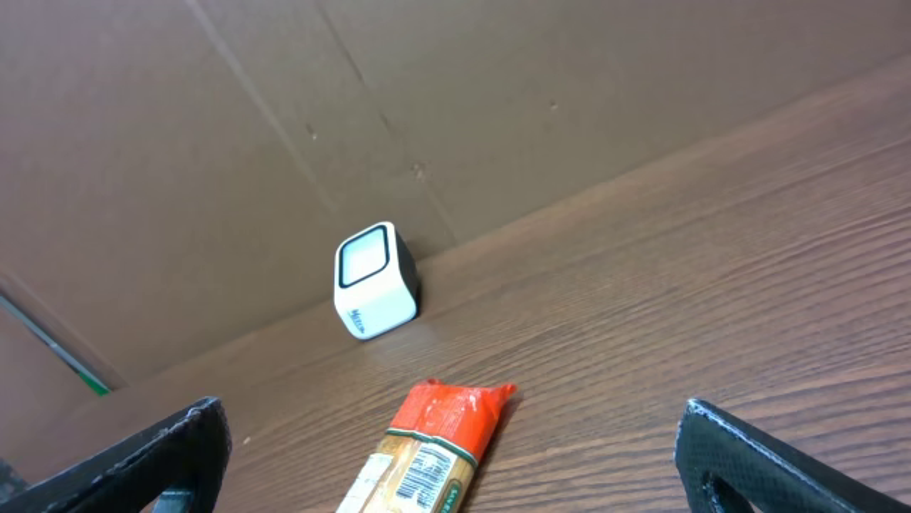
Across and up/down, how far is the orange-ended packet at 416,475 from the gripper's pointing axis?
Left 23 millimetres, down 179 millimetres.

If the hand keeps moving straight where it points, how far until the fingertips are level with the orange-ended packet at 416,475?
About 137 millimetres.

